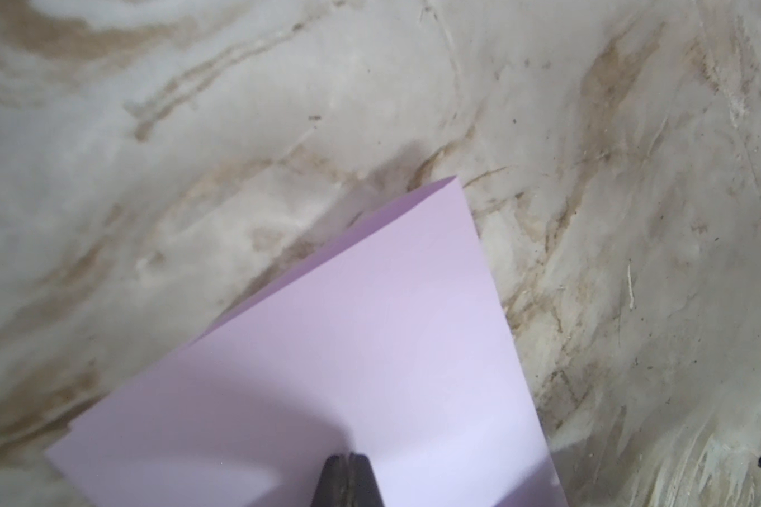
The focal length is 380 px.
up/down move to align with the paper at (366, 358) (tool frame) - 2.8 cm up
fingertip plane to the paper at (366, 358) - 1 centimetre
